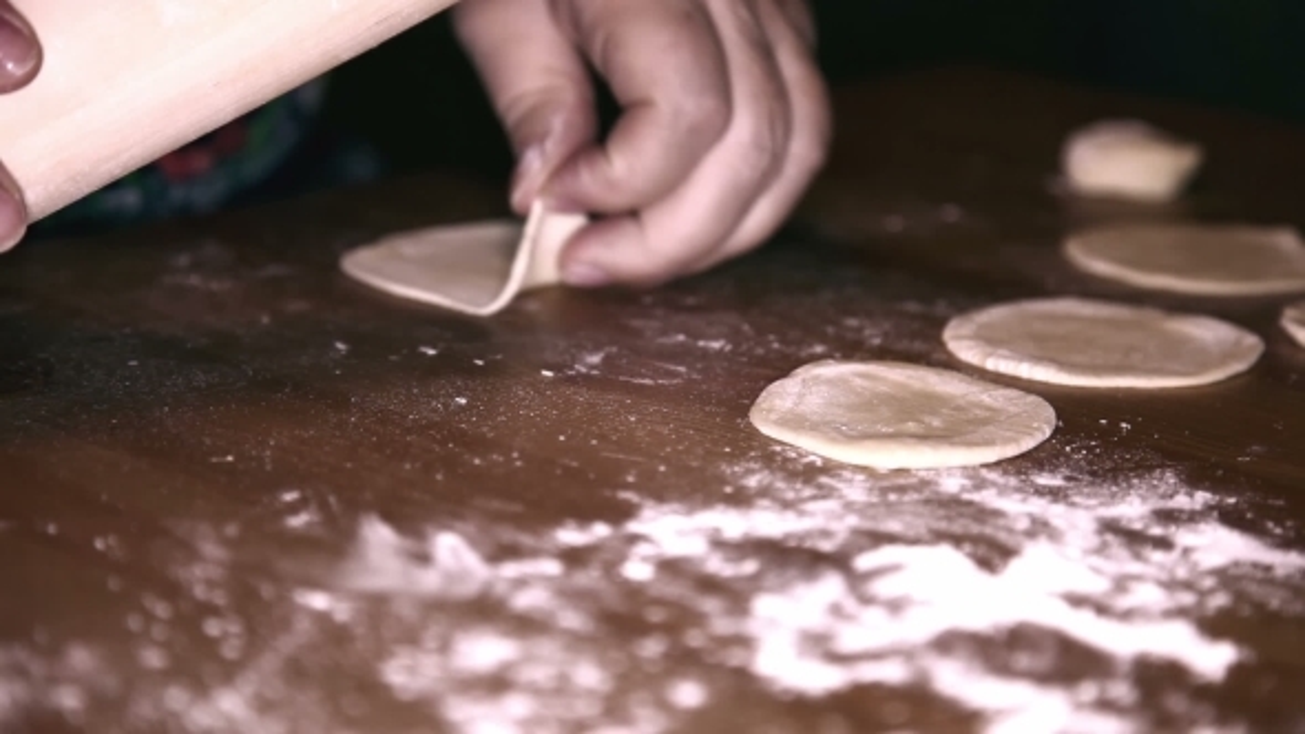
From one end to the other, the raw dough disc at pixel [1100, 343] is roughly 91 mm.
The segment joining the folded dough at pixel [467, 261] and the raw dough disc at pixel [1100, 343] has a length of 195 mm.
